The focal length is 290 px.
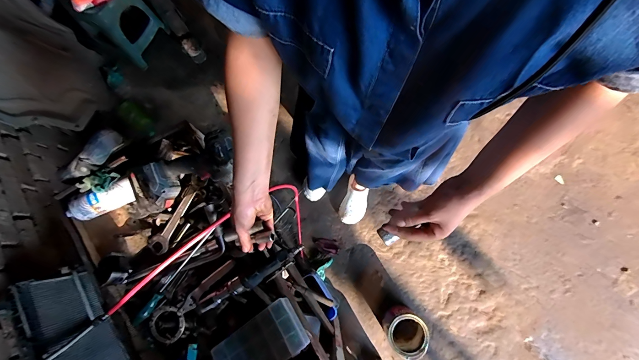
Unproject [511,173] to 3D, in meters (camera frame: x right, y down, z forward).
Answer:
(0.258, -0.008, 0.387)

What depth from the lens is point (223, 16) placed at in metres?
0.309

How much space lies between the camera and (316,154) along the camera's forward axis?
0.811m

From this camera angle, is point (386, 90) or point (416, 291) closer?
point (386, 90)

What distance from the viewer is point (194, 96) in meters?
1.488

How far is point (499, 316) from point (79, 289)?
5.289 feet

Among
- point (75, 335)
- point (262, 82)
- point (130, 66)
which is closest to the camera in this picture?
point (262, 82)

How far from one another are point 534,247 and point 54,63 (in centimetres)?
238.0

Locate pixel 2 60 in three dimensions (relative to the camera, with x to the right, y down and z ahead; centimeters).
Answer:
(-117.7, -44.4, 107.2)

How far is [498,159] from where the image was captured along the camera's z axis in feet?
1.296

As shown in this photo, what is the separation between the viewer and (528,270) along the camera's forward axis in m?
1.328

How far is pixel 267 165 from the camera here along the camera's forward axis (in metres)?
0.475

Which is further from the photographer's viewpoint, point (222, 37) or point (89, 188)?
point (222, 37)

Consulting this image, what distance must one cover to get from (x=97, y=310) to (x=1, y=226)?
1.232 feet

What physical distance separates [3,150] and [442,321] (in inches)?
72.05

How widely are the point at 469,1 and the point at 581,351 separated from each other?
5.709ft

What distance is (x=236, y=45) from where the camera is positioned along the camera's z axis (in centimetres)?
39.0

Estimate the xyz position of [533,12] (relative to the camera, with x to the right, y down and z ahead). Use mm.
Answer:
(125, -98, 169)

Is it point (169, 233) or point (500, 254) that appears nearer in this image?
point (169, 233)

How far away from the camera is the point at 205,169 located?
0.658 m

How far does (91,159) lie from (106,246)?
0.695 feet

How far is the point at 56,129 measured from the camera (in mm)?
1235

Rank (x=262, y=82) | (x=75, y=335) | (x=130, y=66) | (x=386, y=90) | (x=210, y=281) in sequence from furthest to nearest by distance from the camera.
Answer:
(x=130, y=66)
(x=75, y=335)
(x=210, y=281)
(x=262, y=82)
(x=386, y=90)
